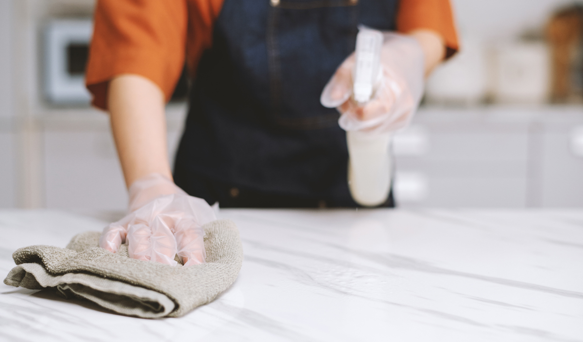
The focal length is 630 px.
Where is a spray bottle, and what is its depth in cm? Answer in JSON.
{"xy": [367, 142], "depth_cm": 76.1}
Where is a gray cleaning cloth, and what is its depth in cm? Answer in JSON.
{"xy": [131, 274], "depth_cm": 50.5}
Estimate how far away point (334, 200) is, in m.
0.989
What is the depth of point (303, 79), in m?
0.971
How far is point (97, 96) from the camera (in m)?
0.897
